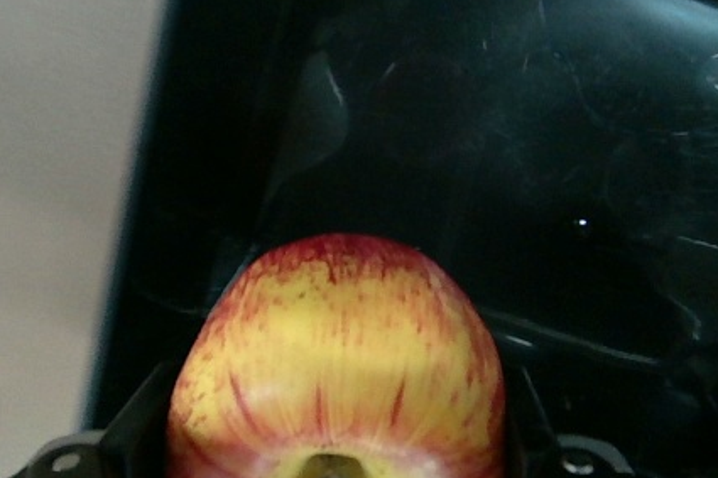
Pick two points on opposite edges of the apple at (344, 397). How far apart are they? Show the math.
Physical span ≈ 6.6 cm
Endpoints: (171, 397), (504, 397)
Span in pixels = 504 − 171 = 333 px
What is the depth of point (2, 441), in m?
0.369
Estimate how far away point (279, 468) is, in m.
0.121
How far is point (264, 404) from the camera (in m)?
0.118
